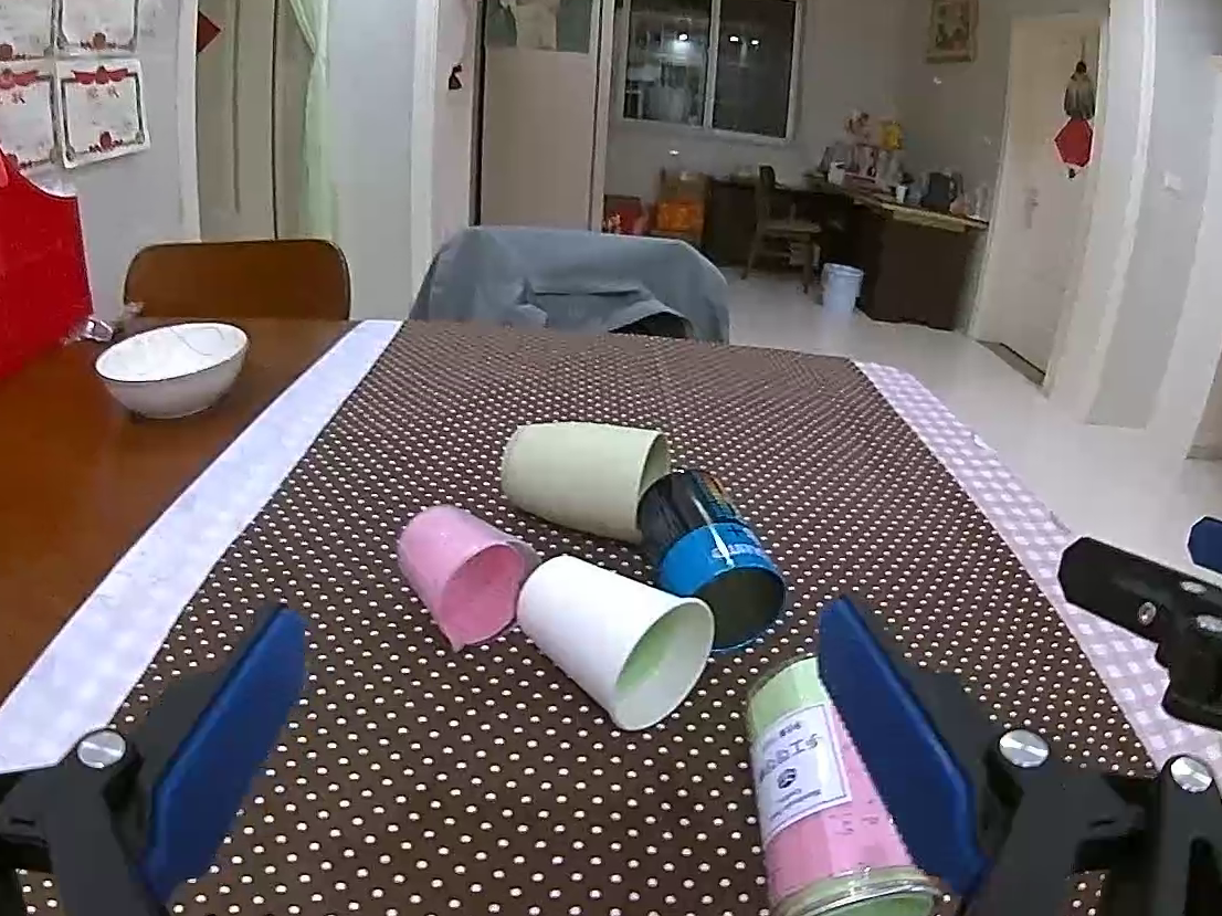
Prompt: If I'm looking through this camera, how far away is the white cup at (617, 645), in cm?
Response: 30.0 centimeters

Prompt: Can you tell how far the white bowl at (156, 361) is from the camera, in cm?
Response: 65.6 centimeters

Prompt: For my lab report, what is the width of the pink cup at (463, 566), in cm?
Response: 6.0 centimeters

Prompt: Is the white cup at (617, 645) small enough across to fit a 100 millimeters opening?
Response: Yep

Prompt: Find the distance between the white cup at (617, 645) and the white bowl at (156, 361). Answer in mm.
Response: 612 millimeters

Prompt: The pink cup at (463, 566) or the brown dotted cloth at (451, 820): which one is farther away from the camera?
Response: The pink cup

